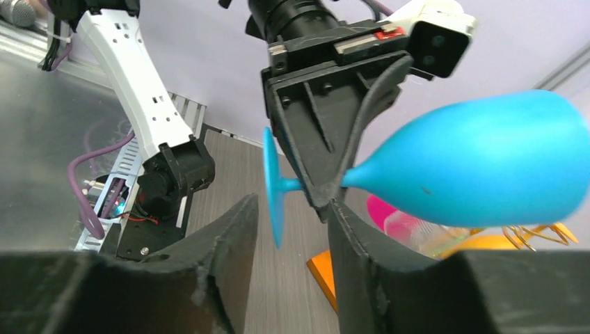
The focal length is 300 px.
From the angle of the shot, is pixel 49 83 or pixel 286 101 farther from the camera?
pixel 49 83

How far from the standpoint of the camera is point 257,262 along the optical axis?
0.53m

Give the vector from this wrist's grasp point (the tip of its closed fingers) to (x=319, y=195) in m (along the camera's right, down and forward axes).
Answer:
(0.016, -0.001, 0.024)

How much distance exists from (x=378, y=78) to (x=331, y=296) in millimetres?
448

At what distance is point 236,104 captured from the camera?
734 mm

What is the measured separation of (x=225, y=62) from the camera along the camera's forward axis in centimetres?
65.7

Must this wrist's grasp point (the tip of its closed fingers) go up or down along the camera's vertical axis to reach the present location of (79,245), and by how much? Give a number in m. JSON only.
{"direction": "down", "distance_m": 0.088}

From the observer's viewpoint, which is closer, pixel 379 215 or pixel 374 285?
pixel 374 285

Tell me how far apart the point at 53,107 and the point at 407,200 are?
1.990ft

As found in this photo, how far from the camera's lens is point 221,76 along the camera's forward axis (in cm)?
68.0

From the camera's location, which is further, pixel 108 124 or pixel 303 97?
pixel 108 124

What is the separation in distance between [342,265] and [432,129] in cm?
10.8

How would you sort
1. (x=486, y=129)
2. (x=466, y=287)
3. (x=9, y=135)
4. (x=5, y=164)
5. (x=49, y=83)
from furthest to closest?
(x=49, y=83) → (x=9, y=135) → (x=5, y=164) → (x=486, y=129) → (x=466, y=287)

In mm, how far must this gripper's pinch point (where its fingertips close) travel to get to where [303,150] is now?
44

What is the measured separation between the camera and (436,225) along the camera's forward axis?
1.123 ft

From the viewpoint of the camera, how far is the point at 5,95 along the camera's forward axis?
0.48 metres

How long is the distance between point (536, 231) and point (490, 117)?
394 millimetres

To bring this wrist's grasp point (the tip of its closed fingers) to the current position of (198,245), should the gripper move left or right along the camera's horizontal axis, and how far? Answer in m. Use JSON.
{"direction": "left", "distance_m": 0.024}

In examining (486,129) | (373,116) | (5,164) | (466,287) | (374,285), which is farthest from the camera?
(5,164)

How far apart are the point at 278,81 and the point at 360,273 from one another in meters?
0.14

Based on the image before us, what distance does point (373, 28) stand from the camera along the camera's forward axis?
0.655 ft

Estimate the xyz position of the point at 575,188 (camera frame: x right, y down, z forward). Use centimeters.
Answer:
(14.4, 1.1, 15.4)

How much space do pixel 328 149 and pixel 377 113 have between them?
0.224ft

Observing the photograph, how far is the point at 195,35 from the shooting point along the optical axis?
0.61 metres

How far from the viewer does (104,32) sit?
0.37 meters

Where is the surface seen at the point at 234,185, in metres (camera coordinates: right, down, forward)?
(-0.128, 0.036, 0.618)

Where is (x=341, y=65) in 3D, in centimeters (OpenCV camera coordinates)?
(2.9, -6.7, 19.6)
